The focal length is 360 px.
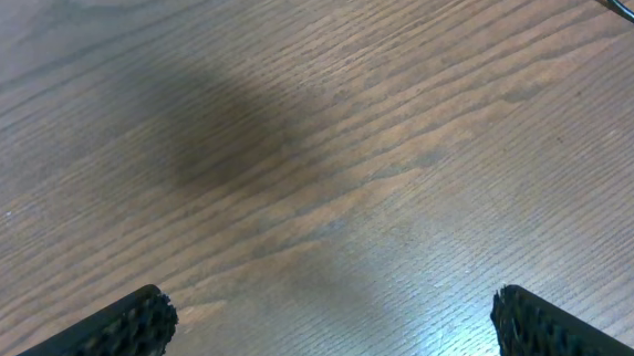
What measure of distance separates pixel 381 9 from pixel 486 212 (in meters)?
0.169

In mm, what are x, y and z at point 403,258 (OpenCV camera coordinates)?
(59, 54, 241)

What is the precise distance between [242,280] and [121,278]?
0.274ft

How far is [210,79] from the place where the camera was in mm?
268

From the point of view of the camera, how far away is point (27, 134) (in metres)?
0.269

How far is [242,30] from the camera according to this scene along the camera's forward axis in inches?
10.77

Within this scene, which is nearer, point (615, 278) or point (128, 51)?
point (615, 278)

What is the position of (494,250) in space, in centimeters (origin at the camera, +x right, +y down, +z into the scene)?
(12.1, 4.9, 23.9)

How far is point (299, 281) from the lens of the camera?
24.2cm

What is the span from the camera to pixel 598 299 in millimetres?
231

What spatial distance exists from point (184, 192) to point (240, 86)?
86mm

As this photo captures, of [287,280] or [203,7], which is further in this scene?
[203,7]

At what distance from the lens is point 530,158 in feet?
0.812

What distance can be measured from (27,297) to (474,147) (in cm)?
32.5

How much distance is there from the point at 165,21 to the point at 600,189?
34.1 centimetres

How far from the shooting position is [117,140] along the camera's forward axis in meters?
0.264

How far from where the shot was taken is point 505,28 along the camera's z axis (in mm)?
264

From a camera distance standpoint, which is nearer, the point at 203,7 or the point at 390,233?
the point at 390,233

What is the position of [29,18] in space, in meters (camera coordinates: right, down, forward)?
(-0.220, -0.123, 0.284)

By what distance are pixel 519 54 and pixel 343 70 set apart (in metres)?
0.132

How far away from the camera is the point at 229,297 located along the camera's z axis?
24.2cm
